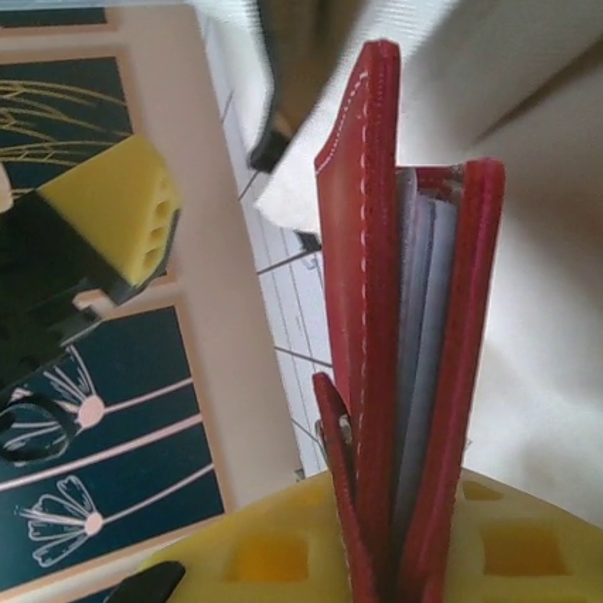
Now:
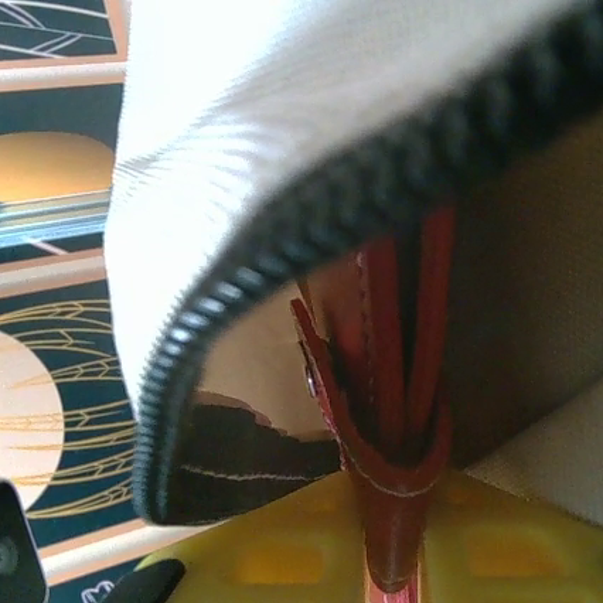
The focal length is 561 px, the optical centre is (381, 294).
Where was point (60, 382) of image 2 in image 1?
[5, 161]
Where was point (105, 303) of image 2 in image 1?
[45, 86]
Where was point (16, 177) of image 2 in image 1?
out of view
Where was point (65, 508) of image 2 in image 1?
hidden
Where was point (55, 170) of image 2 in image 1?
out of view
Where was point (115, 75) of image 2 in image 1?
out of view
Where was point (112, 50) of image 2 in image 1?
out of view
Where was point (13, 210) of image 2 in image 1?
out of view
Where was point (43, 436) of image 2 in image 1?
out of view
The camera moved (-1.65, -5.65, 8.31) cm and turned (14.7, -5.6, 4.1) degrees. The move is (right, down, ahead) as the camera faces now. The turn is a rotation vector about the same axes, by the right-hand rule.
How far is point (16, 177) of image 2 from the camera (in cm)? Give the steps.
Match in image 1: out of view, so can't triangulate
Estimated depth ≈ 64.9 cm
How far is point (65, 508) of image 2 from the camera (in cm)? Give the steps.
Match in image 1: hidden, so can't triangulate
Estimated depth ≈ 65.3 cm
